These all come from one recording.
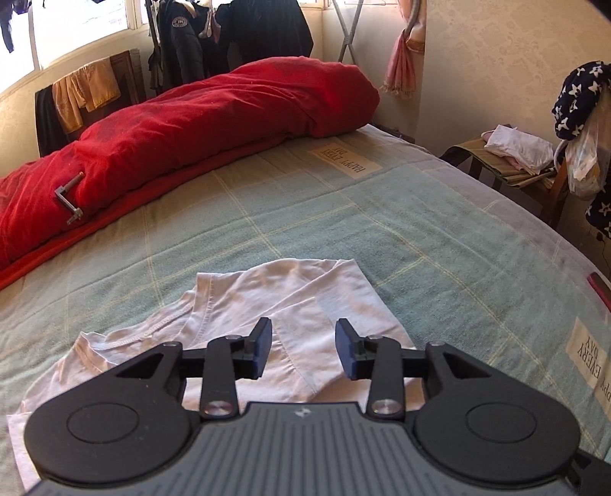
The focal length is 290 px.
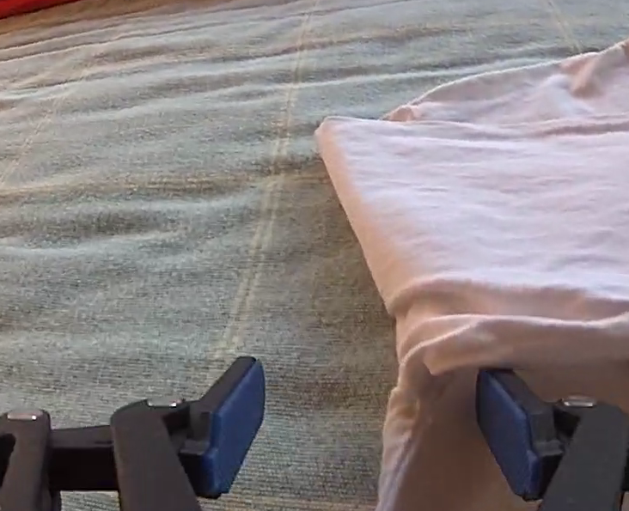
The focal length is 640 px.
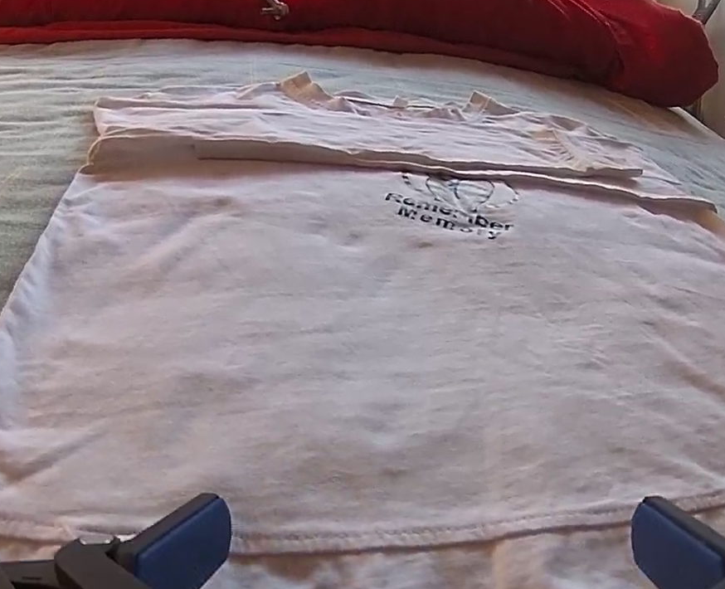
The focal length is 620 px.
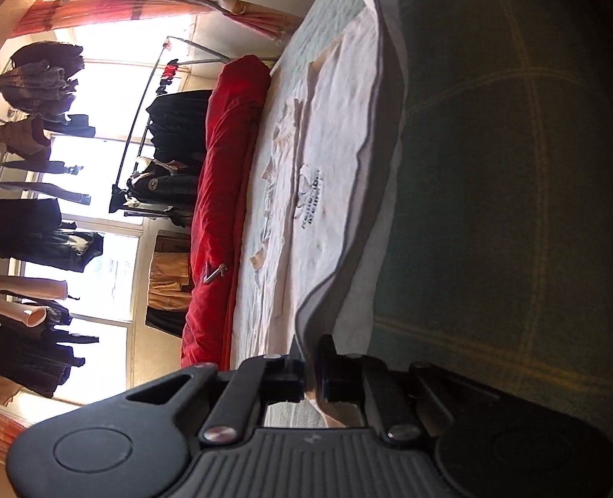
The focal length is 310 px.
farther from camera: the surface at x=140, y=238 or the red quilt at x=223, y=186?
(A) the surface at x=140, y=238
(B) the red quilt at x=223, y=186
A

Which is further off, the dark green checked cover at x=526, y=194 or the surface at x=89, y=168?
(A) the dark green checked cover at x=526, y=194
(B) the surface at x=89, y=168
B

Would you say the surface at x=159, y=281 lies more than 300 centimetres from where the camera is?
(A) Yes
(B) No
B

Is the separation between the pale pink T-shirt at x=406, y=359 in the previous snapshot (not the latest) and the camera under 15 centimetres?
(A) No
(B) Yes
A

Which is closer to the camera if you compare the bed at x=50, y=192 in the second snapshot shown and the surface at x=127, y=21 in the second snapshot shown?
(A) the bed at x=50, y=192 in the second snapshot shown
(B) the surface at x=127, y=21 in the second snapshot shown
A

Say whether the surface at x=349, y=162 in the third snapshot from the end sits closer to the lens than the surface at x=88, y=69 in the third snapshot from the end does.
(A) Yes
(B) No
A

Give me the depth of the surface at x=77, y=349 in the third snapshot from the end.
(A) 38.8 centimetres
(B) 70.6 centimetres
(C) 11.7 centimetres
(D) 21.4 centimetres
D

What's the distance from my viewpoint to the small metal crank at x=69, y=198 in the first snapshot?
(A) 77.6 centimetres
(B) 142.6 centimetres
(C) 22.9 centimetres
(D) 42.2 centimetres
D

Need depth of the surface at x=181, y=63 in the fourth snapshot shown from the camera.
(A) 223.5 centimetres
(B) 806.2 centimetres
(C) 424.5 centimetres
A

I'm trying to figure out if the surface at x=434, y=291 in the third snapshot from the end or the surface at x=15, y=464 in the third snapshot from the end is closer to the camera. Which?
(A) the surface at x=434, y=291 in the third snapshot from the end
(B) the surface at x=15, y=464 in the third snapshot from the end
B

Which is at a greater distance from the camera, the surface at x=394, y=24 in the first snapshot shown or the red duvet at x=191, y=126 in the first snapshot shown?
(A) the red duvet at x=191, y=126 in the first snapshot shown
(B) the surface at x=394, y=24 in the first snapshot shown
B

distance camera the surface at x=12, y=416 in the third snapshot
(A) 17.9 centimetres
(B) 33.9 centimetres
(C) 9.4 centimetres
A

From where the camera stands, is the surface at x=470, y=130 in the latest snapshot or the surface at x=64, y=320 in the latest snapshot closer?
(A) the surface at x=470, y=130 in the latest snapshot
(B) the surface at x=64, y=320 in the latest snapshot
A

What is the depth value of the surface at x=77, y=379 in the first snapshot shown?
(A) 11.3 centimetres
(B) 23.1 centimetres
B

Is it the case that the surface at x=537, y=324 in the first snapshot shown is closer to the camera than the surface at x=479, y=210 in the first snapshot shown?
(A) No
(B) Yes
B

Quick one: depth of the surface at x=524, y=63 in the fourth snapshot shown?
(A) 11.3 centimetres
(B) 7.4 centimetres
A

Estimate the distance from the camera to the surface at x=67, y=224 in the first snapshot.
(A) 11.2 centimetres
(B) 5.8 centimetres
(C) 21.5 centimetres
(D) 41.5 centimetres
D

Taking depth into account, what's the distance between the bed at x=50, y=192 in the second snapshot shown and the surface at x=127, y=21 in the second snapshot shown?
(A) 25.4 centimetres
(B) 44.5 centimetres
A

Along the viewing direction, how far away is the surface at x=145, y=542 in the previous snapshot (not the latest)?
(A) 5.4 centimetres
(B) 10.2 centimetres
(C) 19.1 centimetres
B

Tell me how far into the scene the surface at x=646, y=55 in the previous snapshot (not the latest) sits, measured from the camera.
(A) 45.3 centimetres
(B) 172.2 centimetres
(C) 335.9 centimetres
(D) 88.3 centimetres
D

